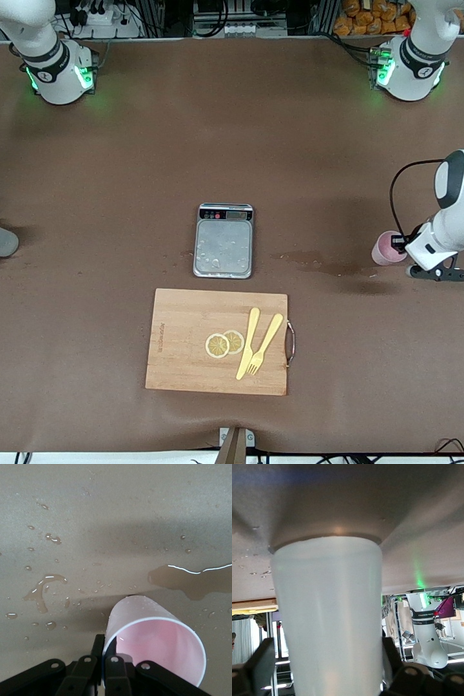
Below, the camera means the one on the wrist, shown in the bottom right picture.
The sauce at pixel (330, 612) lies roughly 0.055 meters from the fingertips.
